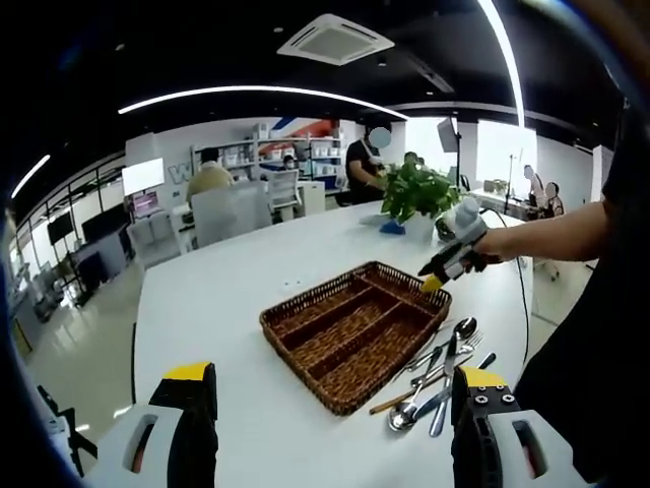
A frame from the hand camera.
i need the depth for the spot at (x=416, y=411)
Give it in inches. ~10.0 inches
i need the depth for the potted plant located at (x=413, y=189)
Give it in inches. ~29.9 inches
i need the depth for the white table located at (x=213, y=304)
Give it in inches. ~19.8 inches
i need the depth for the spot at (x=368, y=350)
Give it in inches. ~14.7 inches
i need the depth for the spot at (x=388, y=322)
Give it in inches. ~16.4 inches
